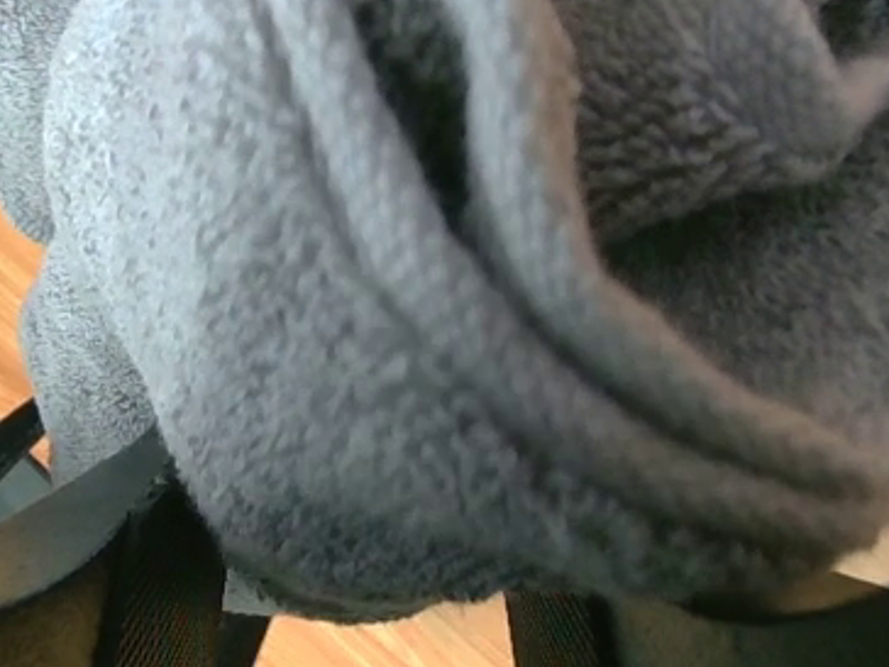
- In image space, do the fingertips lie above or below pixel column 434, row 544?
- above
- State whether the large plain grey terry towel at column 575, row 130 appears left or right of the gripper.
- right
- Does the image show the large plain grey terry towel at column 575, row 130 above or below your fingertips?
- above
